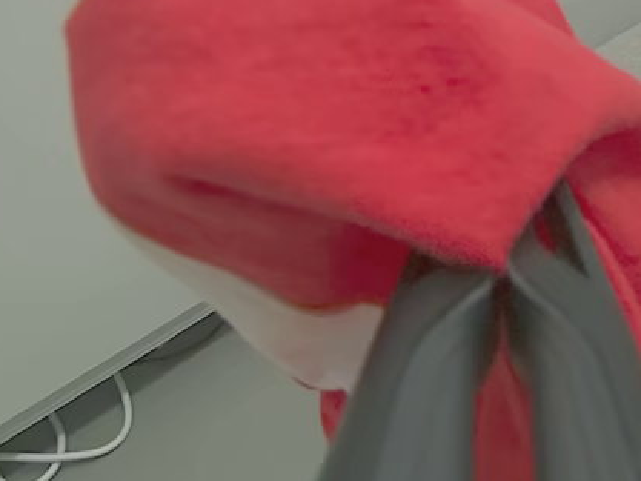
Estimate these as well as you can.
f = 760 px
Tell me how far into the scene point [56, 357] sits, measured from the camera. Measure in m. Reply in plain English.
Maybe 0.760 m.

Range to point [383, 421], in m? Reply in plain English.
Close to 0.066 m.

So how far away from us is point [434, 340] in this picture, in m? Reply in plain English.
Estimated at 0.071 m.

Which is nearer in depth, point [119, 424] or point [638, 401]? Reply in plain English.
The nearer one is point [638, 401].

Estimate the distance between the camera and point [62, 406]. Measure in m. Reply in plain English.
0.862 m, roughly.

